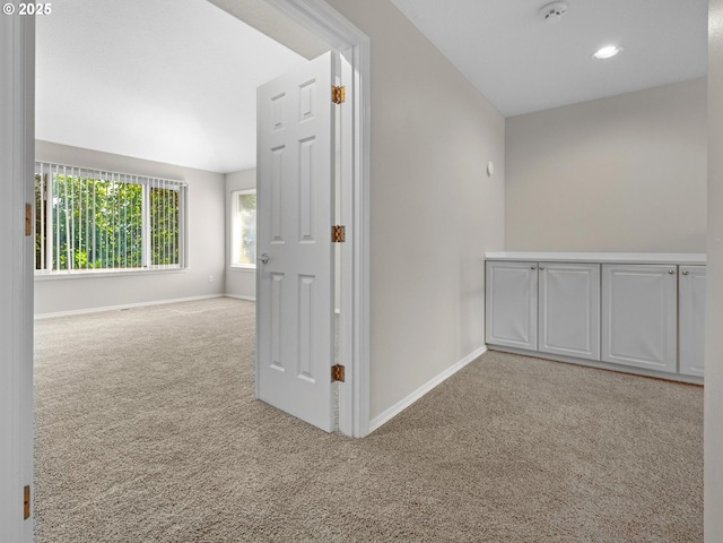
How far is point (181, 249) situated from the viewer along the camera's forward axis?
6.66m

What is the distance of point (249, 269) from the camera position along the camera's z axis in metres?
6.91

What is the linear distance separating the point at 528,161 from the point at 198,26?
3.20 m

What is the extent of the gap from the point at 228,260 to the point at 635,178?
6.48 m

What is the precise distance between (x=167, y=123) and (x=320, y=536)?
475 centimetres

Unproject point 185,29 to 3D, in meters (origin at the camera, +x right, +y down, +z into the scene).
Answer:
(-1.22, -1.67, 2.57)

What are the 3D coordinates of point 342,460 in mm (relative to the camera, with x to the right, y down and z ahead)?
(-86, 873, 1714)

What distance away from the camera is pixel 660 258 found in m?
2.95

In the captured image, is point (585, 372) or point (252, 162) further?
point (252, 162)

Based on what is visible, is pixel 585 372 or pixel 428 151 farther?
pixel 585 372

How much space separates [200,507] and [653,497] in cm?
176

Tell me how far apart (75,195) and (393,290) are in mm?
5425

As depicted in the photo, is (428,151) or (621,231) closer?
(428,151)

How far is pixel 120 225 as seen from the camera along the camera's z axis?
5.84 metres

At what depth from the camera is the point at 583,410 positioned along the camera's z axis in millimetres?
2287

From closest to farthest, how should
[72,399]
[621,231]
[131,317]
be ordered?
[72,399] → [621,231] → [131,317]

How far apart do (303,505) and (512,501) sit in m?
0.81

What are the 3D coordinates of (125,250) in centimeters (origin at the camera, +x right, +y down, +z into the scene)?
(-377, -33, 595)

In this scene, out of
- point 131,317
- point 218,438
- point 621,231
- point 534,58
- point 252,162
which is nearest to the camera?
point 218,438

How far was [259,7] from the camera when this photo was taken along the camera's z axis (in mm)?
2004

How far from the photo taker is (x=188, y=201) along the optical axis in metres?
6.66

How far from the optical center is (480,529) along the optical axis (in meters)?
1.29

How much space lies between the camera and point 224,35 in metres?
2.65
